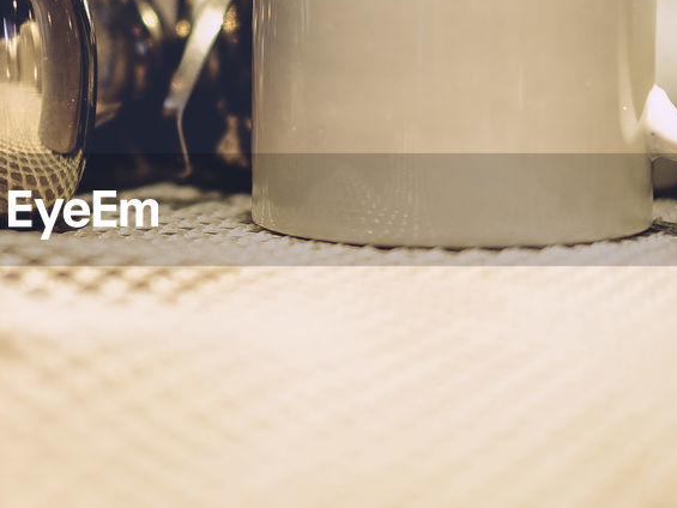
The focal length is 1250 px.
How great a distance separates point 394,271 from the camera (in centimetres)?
34

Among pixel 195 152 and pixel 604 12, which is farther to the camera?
pixel 195 152

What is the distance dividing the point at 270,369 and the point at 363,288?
5 centimetres

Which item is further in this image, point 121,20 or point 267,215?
point 121,20

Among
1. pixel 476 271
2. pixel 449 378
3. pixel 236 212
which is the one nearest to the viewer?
pixel 449 378

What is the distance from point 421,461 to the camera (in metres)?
0.26

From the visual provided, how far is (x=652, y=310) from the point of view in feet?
1.04

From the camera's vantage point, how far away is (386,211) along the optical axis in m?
0.36

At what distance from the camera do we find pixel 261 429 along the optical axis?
0.87ft

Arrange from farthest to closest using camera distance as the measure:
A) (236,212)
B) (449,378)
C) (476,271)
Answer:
(236,212) → (476,271) → (449,378)

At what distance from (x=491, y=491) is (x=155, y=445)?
2.7 inches

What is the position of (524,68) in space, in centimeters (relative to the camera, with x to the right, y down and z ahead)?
(5, -5, 35)

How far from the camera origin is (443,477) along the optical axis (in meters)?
0.26

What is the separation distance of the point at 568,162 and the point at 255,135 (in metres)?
0.10

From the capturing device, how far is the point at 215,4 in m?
0.45

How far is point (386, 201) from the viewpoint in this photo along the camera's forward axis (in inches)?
14.2

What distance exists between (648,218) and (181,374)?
184 millimetres

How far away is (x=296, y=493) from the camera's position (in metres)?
0.25

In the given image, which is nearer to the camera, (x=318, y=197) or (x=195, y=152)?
(x=318, y=197)

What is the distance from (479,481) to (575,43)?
0.15m

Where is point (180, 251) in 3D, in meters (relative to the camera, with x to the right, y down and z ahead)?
(-0.05, 0.00, 0.36)

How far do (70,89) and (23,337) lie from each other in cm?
12

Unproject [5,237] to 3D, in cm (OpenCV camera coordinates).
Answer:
(-10, 0, 36)
